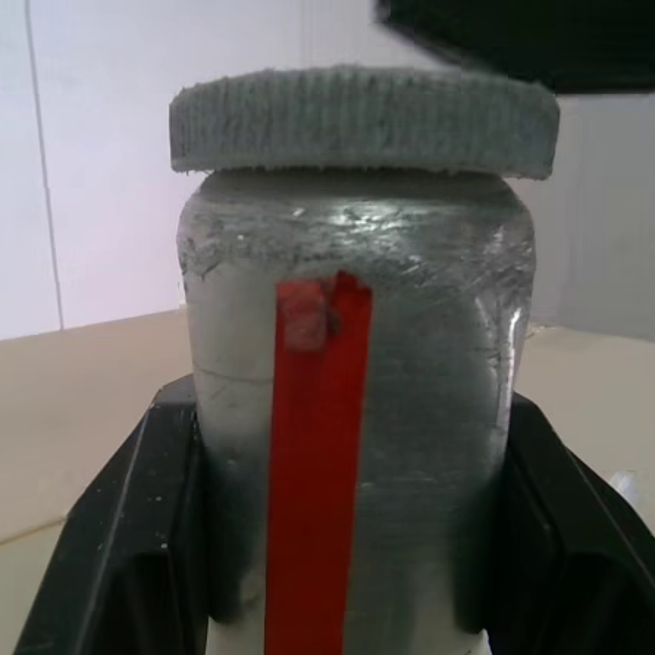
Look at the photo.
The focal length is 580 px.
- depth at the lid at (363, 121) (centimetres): 5.6
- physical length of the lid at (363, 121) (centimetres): 4.3
